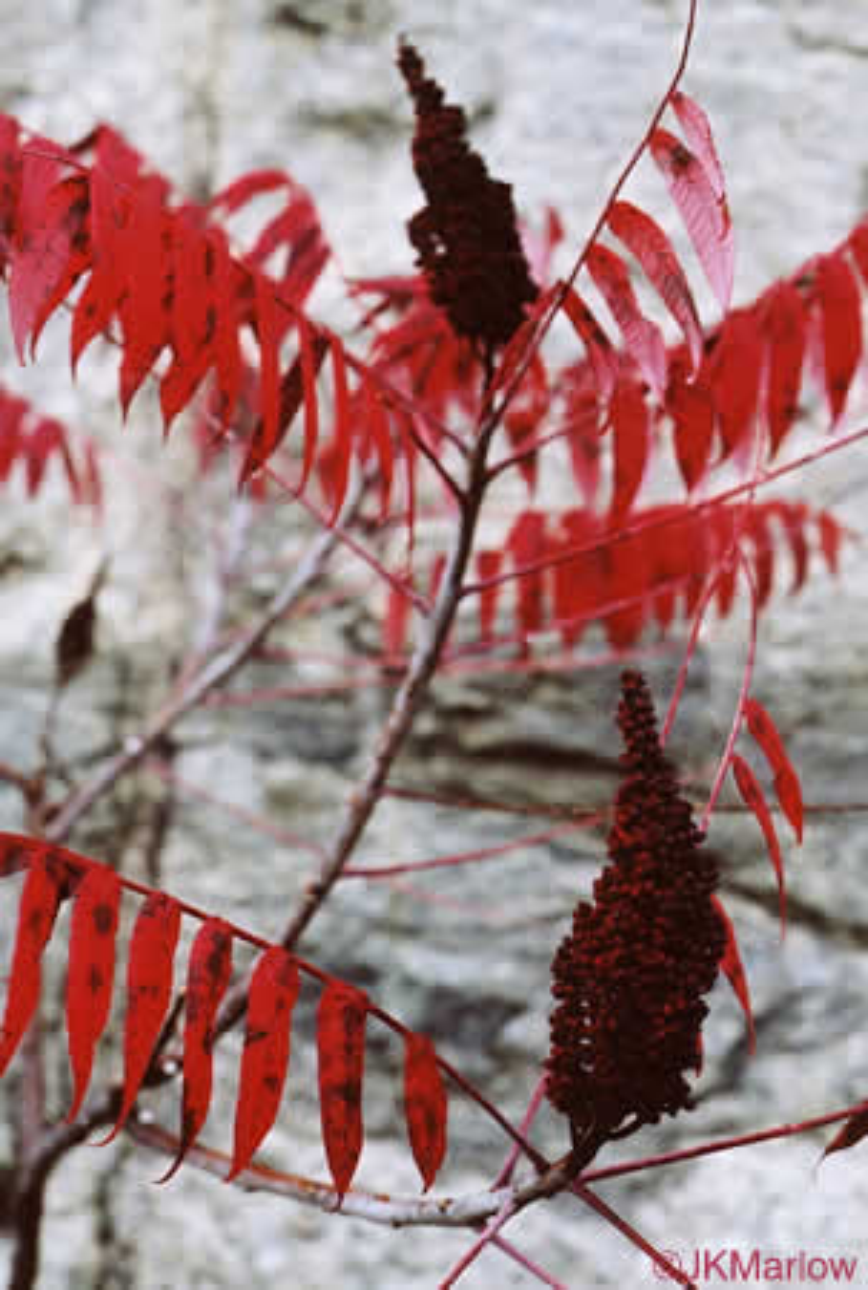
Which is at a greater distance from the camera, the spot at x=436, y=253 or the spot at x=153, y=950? spot at x=436, y=253
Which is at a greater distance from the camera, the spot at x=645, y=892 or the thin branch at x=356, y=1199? thin branch at x=356, y=1199
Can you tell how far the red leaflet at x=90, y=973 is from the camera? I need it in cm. 63.8
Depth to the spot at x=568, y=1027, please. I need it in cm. 63.9
